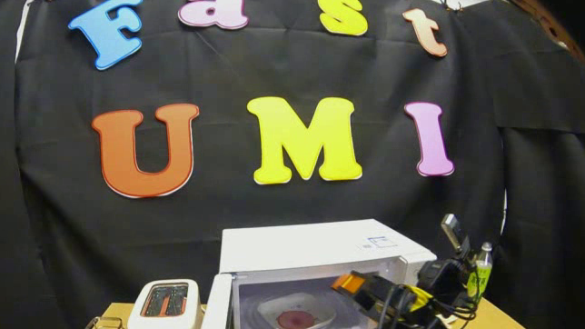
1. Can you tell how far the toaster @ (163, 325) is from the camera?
35.4 cm
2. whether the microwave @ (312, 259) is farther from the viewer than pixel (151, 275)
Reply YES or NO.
NO
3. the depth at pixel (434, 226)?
94.2 cm
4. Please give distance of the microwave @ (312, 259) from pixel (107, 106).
72.1 cm
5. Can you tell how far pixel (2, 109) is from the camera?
52.9 cm
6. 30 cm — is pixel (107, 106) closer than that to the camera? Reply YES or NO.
NO
